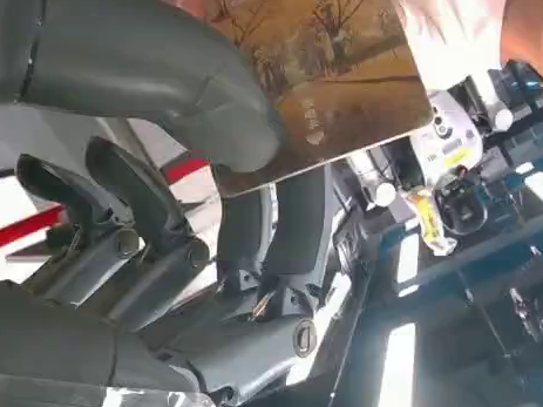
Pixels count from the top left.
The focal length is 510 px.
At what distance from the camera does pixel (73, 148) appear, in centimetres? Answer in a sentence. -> Seen from the camera, pixel (73, 148) lies at a depth of 128.7 centimetres.
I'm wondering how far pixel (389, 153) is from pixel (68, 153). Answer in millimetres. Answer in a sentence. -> The real-world distance between pixel (68, 153) and pixel (389, 153) is approximately 1142 millimetres.
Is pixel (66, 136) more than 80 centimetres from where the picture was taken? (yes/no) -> Yes
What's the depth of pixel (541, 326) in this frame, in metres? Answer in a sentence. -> From where the picture was taken, pixel (541, 326) is about 2.026 metres away.
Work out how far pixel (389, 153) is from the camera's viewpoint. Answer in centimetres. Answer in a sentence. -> Measured from the camera, pixel (389, 153) is 190.7 centimetres away.
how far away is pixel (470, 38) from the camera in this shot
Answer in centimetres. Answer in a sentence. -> In this image, the depth of pixel (470, 38) is roughly 80.4 centimetres.
